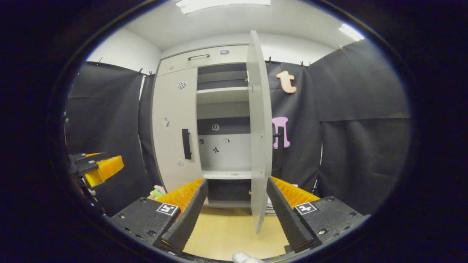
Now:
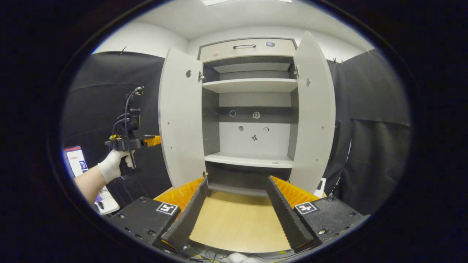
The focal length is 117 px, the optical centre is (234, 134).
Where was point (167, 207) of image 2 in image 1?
on the gripper
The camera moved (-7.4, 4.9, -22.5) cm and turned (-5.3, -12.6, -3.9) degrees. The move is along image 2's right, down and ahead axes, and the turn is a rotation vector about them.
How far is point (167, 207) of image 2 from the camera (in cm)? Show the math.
Same point in image 1: it moves with the camera, so can't triangulate
Estimated depth ≈ 6.2 cm
